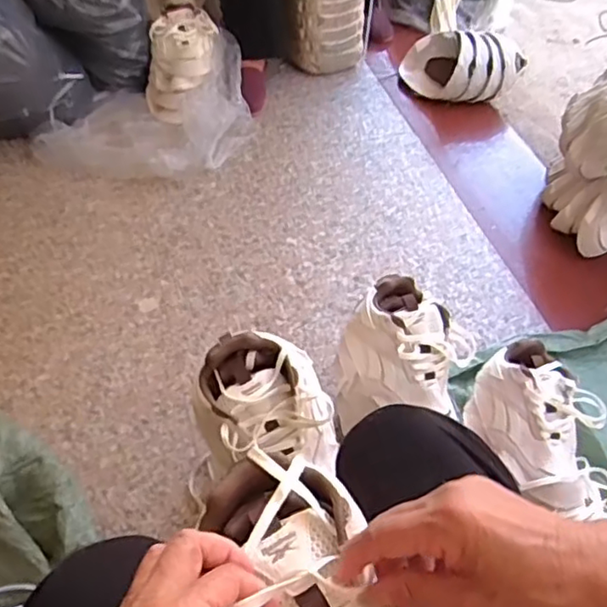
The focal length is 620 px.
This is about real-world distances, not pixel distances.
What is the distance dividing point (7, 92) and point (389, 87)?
85.3 centimetres

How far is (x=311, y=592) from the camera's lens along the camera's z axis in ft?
1.169

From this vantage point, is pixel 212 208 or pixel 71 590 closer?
pixel 71 590

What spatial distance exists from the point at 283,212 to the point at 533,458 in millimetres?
663

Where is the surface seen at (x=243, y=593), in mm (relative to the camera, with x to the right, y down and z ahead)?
(-31, 152, 327)

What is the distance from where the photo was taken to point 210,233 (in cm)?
118.1

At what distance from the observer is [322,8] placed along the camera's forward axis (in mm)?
1404

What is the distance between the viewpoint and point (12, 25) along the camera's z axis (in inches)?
46.15

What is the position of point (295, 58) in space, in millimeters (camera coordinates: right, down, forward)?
(-18, -600, 1523)

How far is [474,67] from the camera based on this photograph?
55.08 inches

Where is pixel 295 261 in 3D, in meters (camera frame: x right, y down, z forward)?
(-0.015, -0.076, 1.132)

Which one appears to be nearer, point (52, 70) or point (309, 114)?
point (52, 70)

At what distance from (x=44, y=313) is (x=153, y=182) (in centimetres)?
35.9

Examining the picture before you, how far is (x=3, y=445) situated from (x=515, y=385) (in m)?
0.647

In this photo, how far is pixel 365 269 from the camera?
1128mm

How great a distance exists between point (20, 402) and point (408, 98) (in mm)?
1090

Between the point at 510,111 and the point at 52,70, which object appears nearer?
the point at 52,70

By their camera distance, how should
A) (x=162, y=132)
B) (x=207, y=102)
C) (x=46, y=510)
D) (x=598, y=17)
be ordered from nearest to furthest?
(x=46, y=510) → (x=207, y=102) → (x=162, y=132) → (x=598, y=17)

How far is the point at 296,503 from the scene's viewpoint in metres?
0.396

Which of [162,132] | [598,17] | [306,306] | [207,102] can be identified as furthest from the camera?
[598,17]

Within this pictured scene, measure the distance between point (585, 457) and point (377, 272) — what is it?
459 millimetres

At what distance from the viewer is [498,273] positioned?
1127mm

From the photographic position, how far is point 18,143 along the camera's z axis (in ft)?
4.355
